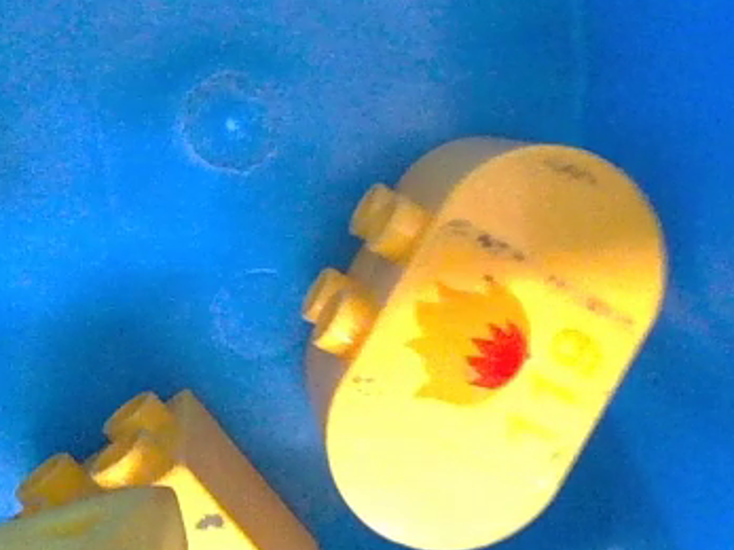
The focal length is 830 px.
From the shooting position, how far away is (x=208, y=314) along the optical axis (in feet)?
0.466

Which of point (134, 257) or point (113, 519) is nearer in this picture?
point (113, 519)

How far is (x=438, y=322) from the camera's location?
11.6 cm

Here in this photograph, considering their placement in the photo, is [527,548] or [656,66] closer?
[656,66]

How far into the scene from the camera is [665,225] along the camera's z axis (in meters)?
0.126

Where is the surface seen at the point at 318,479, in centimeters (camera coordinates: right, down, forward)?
(-0.8, 3.6, 15.1)

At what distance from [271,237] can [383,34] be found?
0.039m

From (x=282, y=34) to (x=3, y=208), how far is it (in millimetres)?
51

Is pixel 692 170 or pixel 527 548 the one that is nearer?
pixel 692 170

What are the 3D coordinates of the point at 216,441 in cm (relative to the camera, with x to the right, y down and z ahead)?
(-2.4, 2.6, 13.8)

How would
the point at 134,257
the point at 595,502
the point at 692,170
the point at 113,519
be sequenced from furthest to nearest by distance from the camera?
the point at 595,502
the point at 134,257
the point at 692,170
the point at 113,519

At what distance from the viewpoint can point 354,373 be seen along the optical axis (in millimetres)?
116

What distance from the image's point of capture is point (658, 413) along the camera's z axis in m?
0.136

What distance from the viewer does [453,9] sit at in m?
0.138

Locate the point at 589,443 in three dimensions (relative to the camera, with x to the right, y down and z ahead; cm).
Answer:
(4.2, 3.2, 15.7)

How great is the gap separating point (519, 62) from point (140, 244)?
0.071 meters

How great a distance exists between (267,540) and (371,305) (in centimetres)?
3.8

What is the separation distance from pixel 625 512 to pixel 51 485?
9.8cm

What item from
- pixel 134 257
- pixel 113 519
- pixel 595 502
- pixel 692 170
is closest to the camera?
pixel 113 519

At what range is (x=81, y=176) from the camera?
0.441 feet

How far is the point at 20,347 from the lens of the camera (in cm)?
13.8

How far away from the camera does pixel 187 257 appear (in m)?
0.140

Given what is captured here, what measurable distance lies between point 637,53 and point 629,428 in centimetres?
6.6
